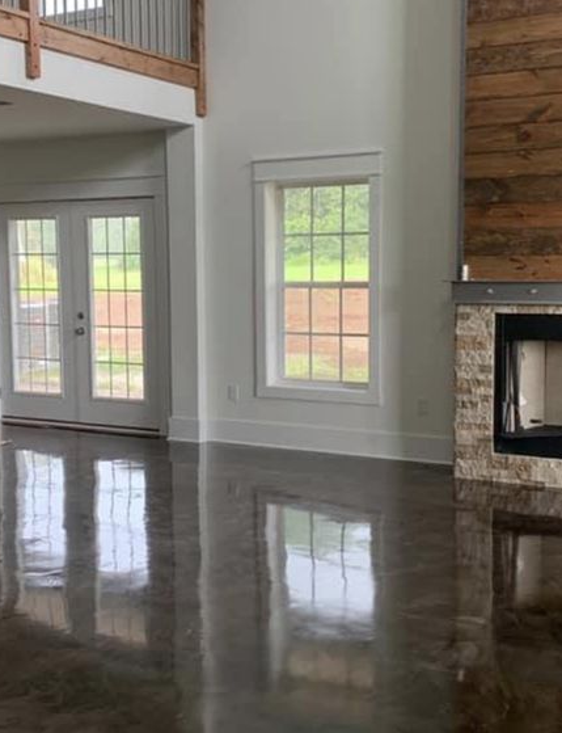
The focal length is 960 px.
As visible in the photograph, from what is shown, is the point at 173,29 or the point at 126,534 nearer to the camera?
the point at 126,534

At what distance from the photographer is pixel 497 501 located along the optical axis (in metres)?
6.12

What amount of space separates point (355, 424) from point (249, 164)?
7.46 feet

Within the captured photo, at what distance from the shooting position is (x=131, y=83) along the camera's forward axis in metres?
7.03

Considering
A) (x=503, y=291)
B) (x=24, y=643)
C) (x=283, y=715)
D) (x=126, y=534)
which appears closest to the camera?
(x=283, y=715)

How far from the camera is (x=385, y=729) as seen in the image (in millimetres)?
3109

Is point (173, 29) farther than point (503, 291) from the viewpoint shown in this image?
Yes

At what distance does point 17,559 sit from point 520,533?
2733 mm

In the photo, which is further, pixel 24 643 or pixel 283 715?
pixel 24 643

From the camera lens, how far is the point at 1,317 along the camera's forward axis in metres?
9.19

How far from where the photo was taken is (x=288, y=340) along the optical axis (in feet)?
26.0

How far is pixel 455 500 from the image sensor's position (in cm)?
615

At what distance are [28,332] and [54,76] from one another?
3506 millimetres

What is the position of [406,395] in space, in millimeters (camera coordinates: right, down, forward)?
(947, 217, 7304)

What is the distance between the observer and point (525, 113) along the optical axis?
6.44 m

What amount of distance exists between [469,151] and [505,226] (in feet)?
1.91

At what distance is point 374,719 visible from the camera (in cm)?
318

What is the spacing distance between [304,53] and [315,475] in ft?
10.7

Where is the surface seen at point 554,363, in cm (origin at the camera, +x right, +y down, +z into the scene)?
(191, -2, 682)

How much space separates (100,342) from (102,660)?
17.7ft

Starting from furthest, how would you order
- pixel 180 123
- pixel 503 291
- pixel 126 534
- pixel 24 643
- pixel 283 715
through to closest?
pixel 180 123 > pixel 503 291 > pixel 126 534 > pixel 24 643 > pixel 283 715

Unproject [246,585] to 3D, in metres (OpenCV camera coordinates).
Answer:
(-0.16, 1.02, 4.50)

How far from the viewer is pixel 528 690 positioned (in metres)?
3.41
